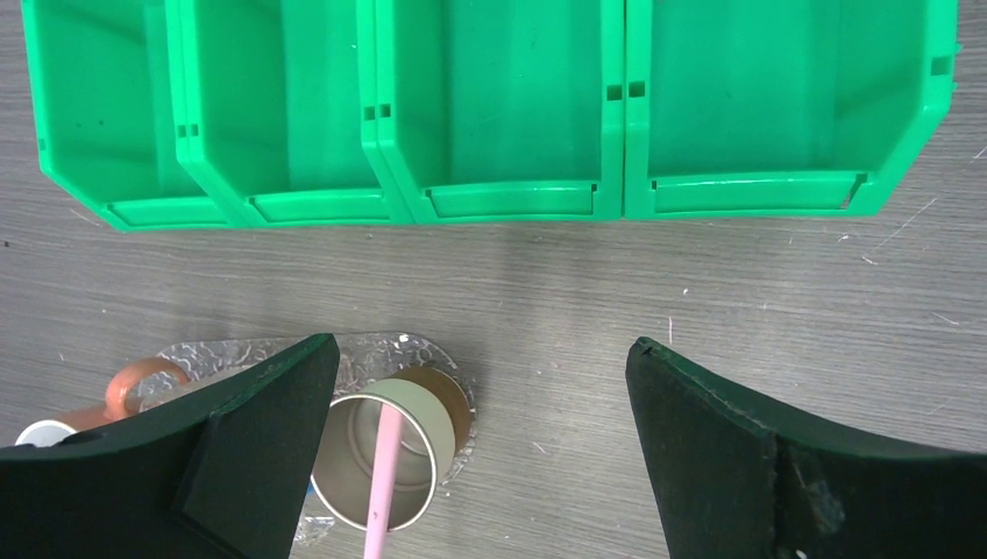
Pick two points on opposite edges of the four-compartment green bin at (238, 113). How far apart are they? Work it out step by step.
True span ~ 47.8 cm
Edge pixels: (36, 115), (944, 115)
Span in pixels = 944 - 36 = 908 px
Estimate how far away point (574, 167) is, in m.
0.306
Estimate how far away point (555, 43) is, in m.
0.302
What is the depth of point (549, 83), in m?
0.305
